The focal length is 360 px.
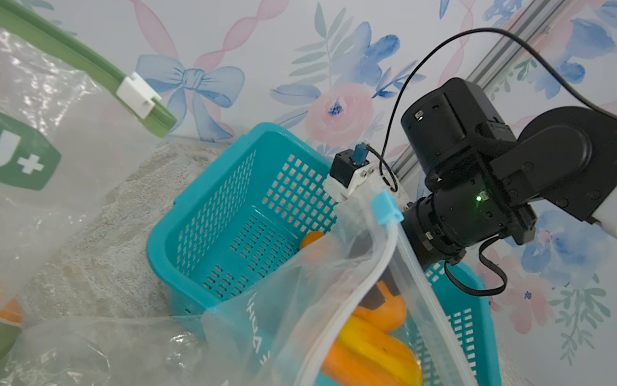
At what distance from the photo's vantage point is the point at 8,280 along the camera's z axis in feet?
0.50

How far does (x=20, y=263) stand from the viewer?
152mm

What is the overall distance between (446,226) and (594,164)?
111 millimetres

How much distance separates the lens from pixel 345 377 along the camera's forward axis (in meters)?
0.34

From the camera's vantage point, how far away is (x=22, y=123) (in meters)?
0.13

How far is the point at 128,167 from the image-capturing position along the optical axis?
0.16m

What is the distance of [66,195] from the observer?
6.03 inches

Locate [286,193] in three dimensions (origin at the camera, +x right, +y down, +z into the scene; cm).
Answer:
(-3.1, 0.3, 48.5)

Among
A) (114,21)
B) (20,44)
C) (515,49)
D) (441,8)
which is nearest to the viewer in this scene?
(20,44)

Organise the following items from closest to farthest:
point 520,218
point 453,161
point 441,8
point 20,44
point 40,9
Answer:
1. point 20,44
2. point 520,218
3. point 453,161
4. point 40,9
5. point 441,8

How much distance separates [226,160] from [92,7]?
20.9 cm

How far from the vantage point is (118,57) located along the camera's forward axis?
0.42 m

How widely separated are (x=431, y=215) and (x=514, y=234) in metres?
0.07

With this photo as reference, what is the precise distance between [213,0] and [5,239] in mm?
361

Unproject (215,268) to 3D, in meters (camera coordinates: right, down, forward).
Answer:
(-0.107, 0.081, 0.396)

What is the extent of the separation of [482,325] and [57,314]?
0.44 m

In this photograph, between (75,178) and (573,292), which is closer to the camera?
(75,178)

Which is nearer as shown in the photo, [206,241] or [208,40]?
[206,241]

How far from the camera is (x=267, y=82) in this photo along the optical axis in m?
0.53

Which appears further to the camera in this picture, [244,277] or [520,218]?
[244,277]

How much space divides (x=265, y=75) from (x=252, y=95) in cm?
3.5

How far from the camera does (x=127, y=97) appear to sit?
14.4 cm

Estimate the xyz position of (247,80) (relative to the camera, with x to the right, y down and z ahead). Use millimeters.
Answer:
(-89, -148, 518)
